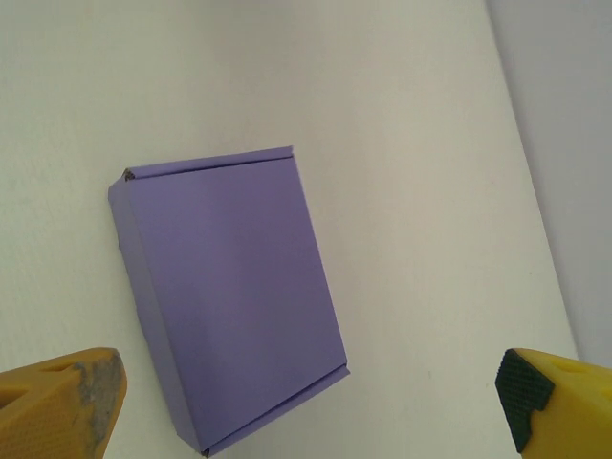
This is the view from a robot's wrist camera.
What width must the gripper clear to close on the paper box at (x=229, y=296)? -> 4.4 inches
